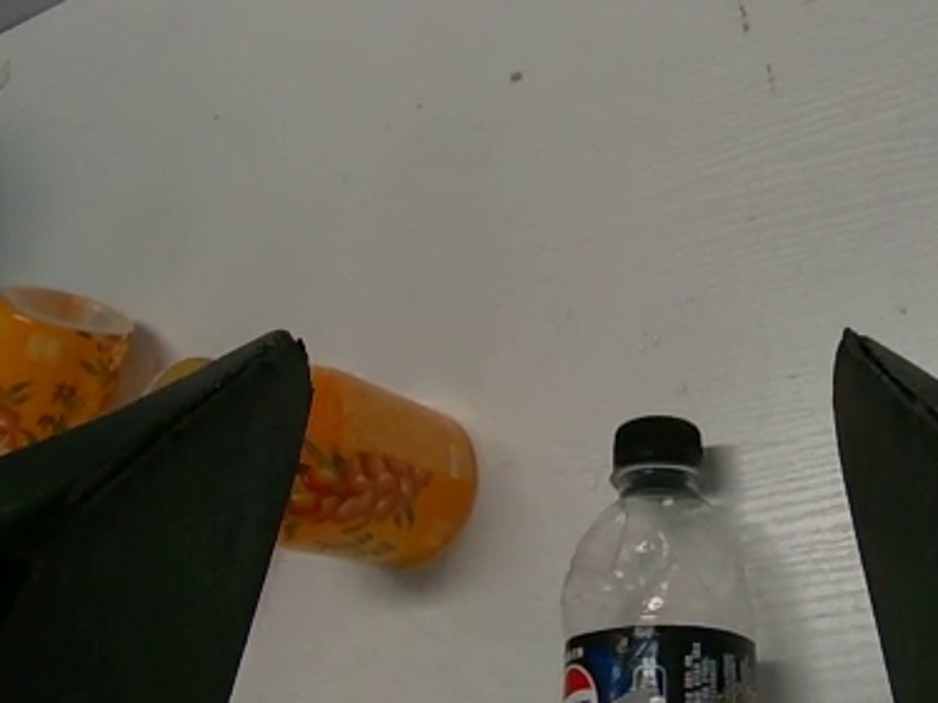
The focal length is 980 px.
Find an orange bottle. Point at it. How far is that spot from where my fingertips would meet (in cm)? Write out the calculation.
Where the fingertips would meet: at (569, 359), depth ≈ 14.9 cm
Orange bottle: at (386, 486), depth ≈ 33.7 cm
Forward = object depth - fingertip depth = 33.7 - 14.9 = 18.8 cm
Right of the fingertips ≈ -7.1 cm
Down from the fingertips ≈ 6.5 cm
Straight-line distance = √(forward² + right² + down²) = √(18.8² + (-7.1)² + 6.5²) = 21.1 cm
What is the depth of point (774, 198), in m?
0.370
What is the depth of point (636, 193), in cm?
40.1
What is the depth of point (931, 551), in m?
0.105
